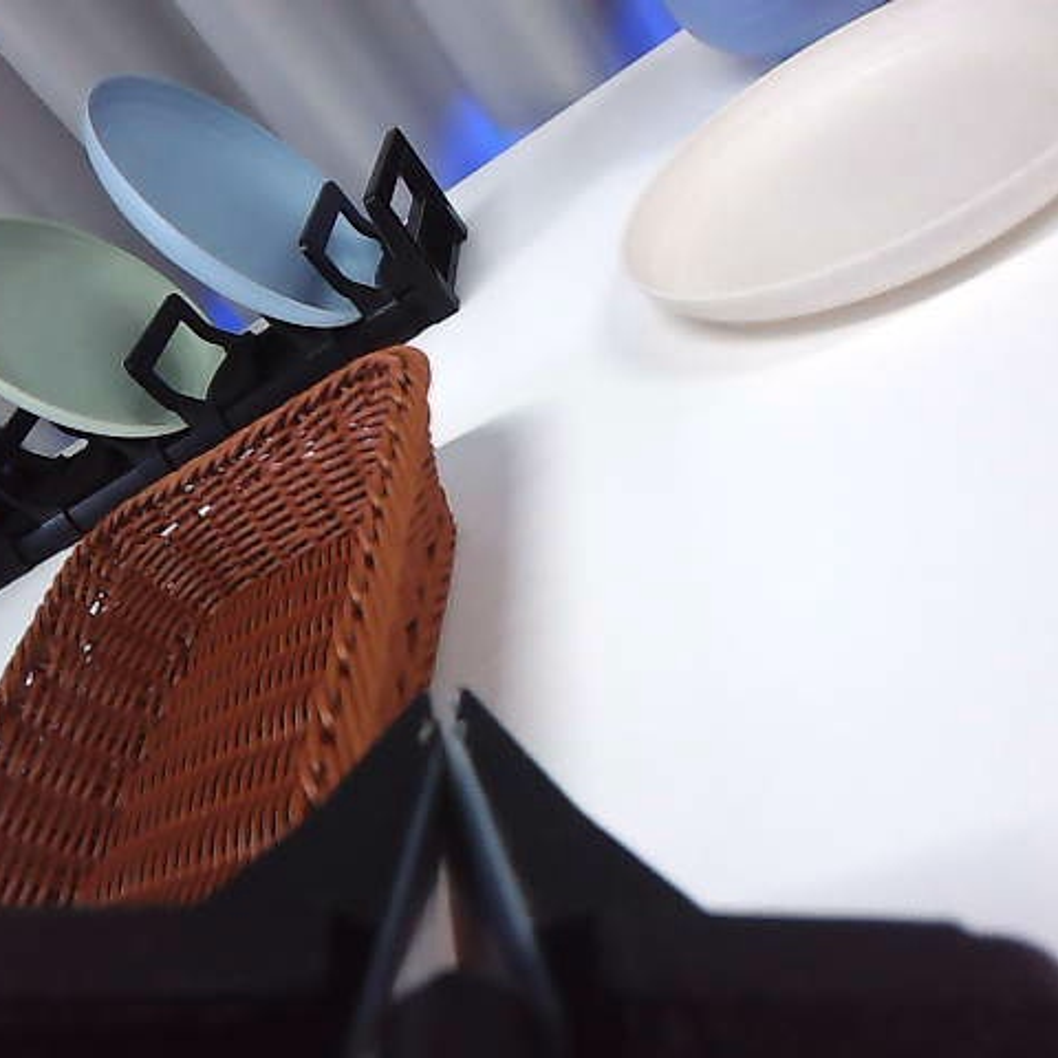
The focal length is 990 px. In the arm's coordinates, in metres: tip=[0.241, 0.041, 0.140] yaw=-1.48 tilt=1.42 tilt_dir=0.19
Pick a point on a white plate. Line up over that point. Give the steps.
White plate: pixel (891, 155)
Where the gripper would land: below the picture
Gap right in the picture ≈ 0.154 m
Gap up in the picture ≈ 0.325 m
Picture right, in the arm's axes = (cos(yaw), sin(yaw)) = (cos(-1.48), sin(-1.48)) = (0.091, -0.996)
Picture up, in the arm's axes = (-sin(yaw), cos(yaw)) = (0.996, 0.091)
Move = gap right · picture right + gap up · picture up = 0.154 · (0.091, -0.996) + 0.325 · (0.996, 0.091) = (0.338, -0.124) m
Target = tip + move = (0.241, 0.041) + (0.338, -0.124) = (0.579, -0.083) m
Length of the move = √(0.338² + (-0.124)²) = 0.360 m
Lined up already (within 0.02 m)? 0.360 ≥ 0.02, so no
